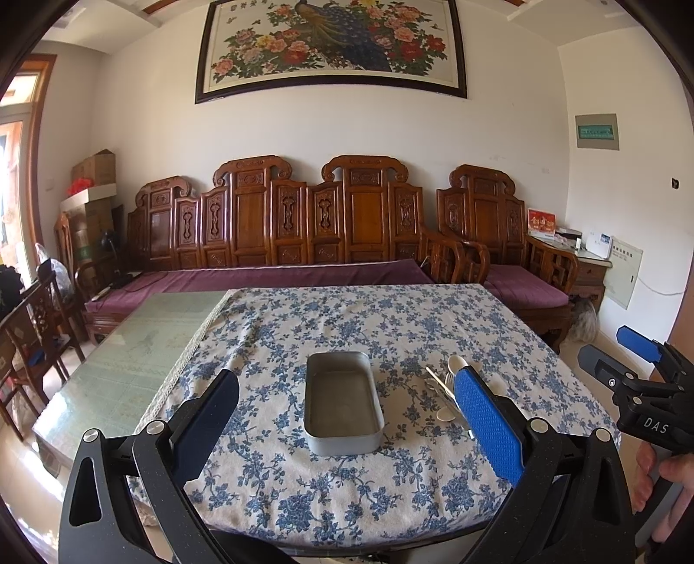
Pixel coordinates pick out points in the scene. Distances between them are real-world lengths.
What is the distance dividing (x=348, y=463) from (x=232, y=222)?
5.057ft

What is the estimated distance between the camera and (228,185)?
146.3 centimetres

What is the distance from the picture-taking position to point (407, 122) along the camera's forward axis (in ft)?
4.56

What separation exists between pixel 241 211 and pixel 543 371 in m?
1.67

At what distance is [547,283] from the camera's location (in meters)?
1.24

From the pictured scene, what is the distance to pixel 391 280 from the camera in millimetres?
1314

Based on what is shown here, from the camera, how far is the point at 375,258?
62.57 inches

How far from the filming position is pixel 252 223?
4.996 feet

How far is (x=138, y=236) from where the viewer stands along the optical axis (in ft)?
4.90

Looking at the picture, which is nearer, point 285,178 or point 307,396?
point 307,396

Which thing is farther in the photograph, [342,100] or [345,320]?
[342,100]

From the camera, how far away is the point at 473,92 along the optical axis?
4.173 feet

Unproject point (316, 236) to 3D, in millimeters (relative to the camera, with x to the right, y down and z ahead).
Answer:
(-177, -348, 1551)

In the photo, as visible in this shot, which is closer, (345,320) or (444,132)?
(345,320)

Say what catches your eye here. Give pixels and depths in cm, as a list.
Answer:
- blue flowered cloth [347, 320]: 75.0 cm

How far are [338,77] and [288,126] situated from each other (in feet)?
1.50

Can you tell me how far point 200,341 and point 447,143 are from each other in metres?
1.73

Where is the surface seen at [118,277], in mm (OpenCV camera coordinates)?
(-1576, -127, 1335)
